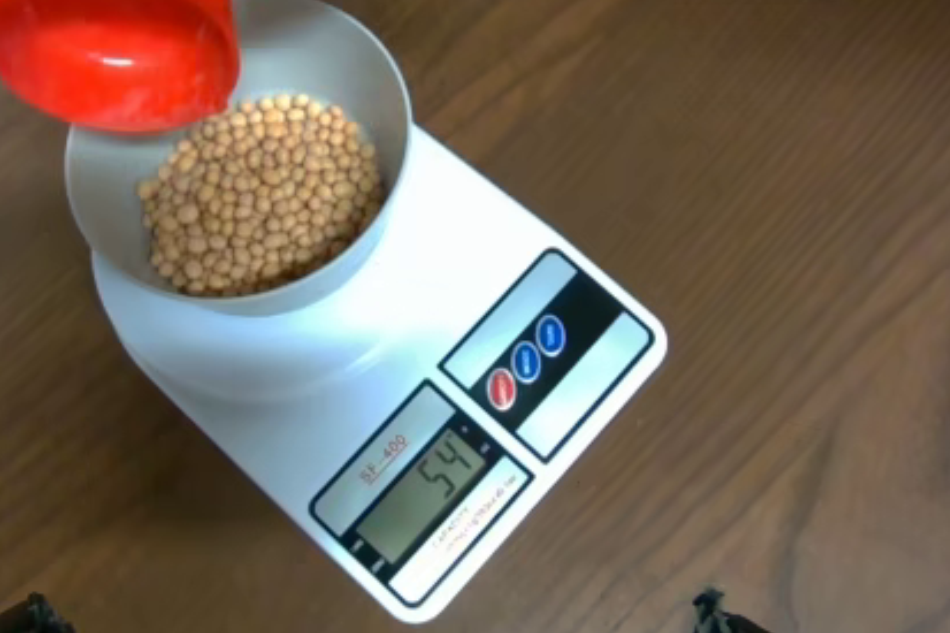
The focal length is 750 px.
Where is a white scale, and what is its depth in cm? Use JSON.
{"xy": [408, 401], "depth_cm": 28.6}
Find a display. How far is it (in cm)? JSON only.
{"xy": [428, 489], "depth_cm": 28.0}
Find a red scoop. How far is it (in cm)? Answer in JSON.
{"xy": [111, 44], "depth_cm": 21.7}
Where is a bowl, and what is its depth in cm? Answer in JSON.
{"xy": [311, 51], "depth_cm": 27.9}
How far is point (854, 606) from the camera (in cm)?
27.2
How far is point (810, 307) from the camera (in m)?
0.30
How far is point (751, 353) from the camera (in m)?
0.30
